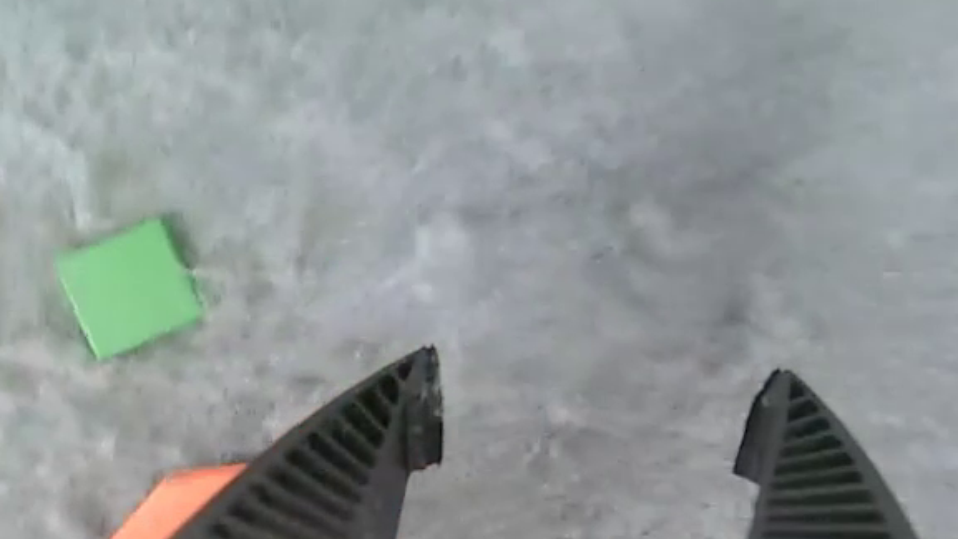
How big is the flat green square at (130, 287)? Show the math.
Real size ≈ 3.8 cm
Endpoints: (109, 235), (152, 341)
Apparent size = √((152 - 109)² + (341 - 235)²) = 114 px
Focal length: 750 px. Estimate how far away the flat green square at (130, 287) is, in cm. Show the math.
Distance = focal length × real size / apparent size = 750 × 3.8 / 114 = 25.0 cm
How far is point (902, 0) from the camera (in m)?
0.32
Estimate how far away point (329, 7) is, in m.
0.26
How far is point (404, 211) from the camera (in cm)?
27.1
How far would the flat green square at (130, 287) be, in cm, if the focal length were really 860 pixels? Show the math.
Distance = focal length × real size / apparent size = 860 × 3.8 / 114 = 28.7 cm
